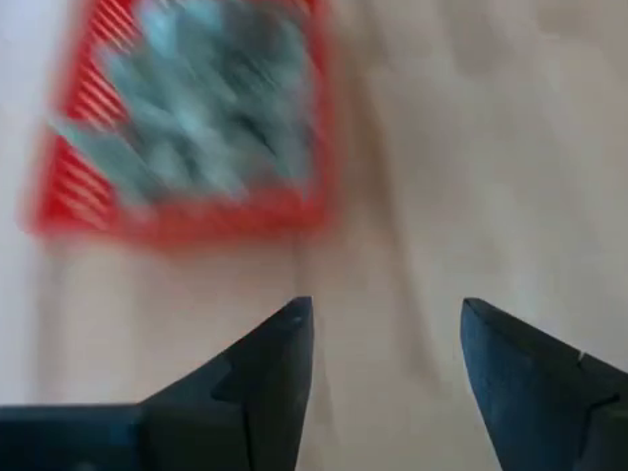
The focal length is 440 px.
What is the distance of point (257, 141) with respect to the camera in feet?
0.611

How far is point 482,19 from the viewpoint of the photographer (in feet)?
0.712

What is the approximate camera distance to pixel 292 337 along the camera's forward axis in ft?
0.268

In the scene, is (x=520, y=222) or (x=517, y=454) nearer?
(x=517, y=454)

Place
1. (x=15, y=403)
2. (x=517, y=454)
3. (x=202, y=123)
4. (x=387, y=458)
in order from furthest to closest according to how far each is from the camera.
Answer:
(x=15, y=403) → (x=202, y=123) → (x=387, y=458) → (x=517, y=454)

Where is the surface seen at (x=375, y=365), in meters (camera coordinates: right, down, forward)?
(0.024, 0.051, 0.166)

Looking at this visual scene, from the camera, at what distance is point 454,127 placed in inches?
7.77

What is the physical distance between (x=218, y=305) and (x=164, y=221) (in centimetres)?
5.7

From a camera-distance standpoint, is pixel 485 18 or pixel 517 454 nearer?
pixel 517 454

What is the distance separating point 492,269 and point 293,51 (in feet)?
0.429

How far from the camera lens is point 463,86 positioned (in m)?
0.204

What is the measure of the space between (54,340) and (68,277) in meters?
0.031

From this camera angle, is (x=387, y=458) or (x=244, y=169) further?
(x=244, y=169)

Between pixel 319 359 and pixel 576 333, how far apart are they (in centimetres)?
9.8

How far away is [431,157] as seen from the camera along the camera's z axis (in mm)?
195

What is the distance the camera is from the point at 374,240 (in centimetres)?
18.6

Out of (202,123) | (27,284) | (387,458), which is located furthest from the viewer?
(27,284)

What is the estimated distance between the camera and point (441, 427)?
15.1 centimetres

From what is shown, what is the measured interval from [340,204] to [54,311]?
0.481ft

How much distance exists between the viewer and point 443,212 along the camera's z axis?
0.599ft

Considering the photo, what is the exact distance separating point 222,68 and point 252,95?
1.7 cm

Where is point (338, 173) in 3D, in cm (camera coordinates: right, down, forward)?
(1.2, -2.9, 20.4)

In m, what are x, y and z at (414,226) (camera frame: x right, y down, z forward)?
(0.043, -0.004, 0.184)
